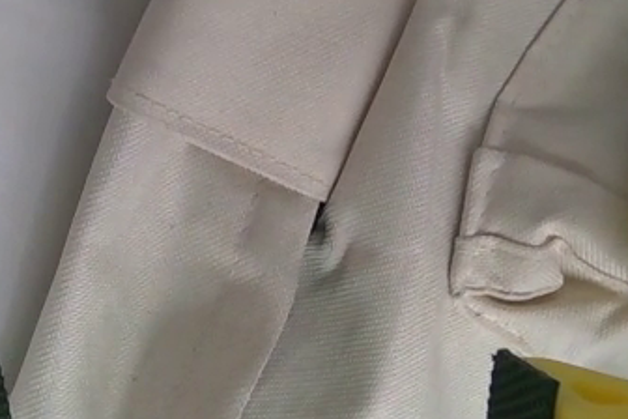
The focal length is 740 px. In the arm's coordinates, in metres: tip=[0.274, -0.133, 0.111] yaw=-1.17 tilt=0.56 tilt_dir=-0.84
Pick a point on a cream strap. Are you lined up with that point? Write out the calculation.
Cream strap: pixel (178, 292)
Where the gripper would land: (71, 212)
Gap right in the image ≈ 0.020 m
Gap up in the image ≈ -0.022 m
Image right, in the arm's axes = (cos(yaw), sin(yaw)) = (cos(-1.17), sin(-1.17)) = (0.390, -0.921)
Image up, in the arm's axes = (-sin(yaw), cos(yaw)) = (0.921, 0.390)
Move = gap right × image right + gap up × image up = 0.020 × (0.390, -0.921) + (-0.022) × (0.921, 0.390) = (-0.012, -0.027) m
Goal = tip + move = (0.274, -0.133) + (-0.012, -0.027) = (0.262, -0.160) m
Distance to move = √((-0.012)² + (-0.027)²) = 0.030 m
Lined up (within 0.02 m)? 0.030 ≥ 0.02, so no
